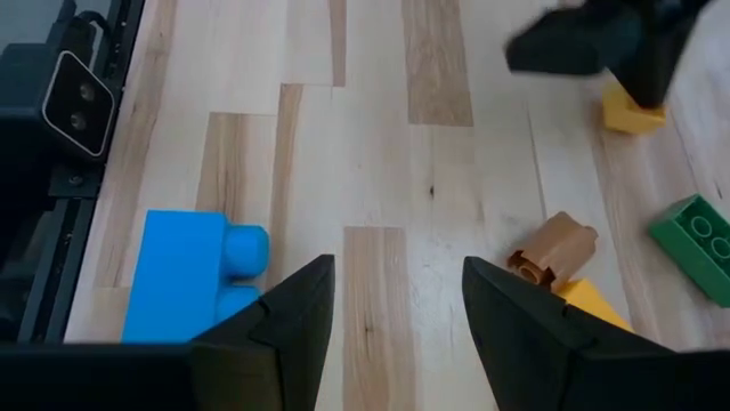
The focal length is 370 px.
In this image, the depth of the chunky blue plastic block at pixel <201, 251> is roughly 18 centimeters.
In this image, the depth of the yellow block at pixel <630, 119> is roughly 26 centimeters.
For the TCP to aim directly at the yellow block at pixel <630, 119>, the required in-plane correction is 18 centimeters right and 2 centimeters up.
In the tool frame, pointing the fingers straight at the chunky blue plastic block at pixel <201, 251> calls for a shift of 9 centimeters left and 3 centimeters down.
